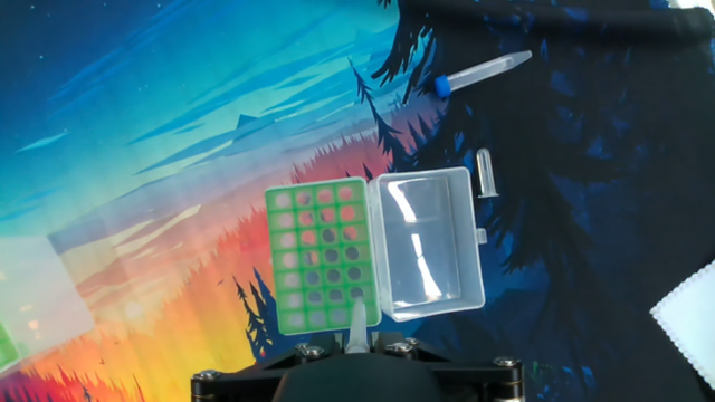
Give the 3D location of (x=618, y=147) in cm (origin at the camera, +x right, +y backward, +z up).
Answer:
(27.4, -54.1, 6.4)

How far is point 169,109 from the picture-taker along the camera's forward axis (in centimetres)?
56.7

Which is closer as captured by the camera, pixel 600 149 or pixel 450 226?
pixel 450 226

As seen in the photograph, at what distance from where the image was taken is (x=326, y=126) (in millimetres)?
558

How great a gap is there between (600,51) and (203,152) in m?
0.44

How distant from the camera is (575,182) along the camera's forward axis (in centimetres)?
54.4

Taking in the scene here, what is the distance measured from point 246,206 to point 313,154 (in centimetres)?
9.4

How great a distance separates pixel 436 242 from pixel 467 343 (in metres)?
0.13

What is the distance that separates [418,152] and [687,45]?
11.99 inches

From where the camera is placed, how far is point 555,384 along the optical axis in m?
0.55

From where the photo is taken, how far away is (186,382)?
0.56 m

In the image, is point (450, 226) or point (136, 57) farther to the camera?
point (136, 57)

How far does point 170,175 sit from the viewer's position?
567 mm

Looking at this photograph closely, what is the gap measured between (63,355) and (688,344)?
0.69 metres

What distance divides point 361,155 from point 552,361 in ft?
1.00

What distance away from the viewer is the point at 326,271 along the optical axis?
42.2 cm

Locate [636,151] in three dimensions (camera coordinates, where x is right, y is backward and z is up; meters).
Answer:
(0.292, -0.540, 0.061)

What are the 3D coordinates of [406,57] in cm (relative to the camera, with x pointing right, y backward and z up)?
(4.8, -55.3, 16.5)

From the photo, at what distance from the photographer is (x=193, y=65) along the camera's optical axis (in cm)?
56.6

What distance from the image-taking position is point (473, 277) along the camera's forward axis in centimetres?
45.8
